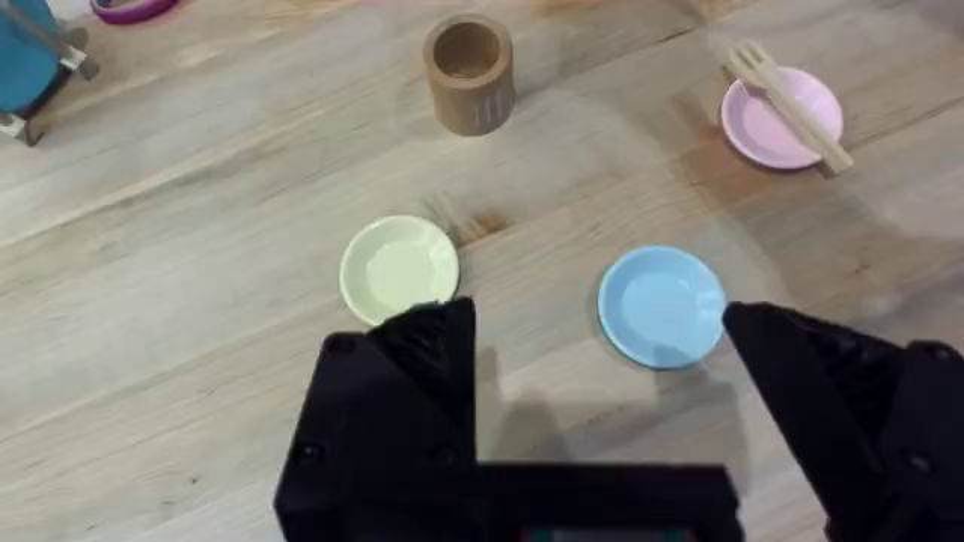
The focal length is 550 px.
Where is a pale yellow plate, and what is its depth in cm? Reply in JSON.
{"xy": [399, 261], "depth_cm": 37.2}
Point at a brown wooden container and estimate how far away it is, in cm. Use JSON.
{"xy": [467, 51], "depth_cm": 38.2}
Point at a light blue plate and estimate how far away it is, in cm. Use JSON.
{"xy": [660, 291], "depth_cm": 35.5}
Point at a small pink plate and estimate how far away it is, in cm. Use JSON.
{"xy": [761, 136], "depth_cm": 38.1}
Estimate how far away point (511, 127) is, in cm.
40.1
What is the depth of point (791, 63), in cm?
40.0
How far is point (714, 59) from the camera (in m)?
0.405
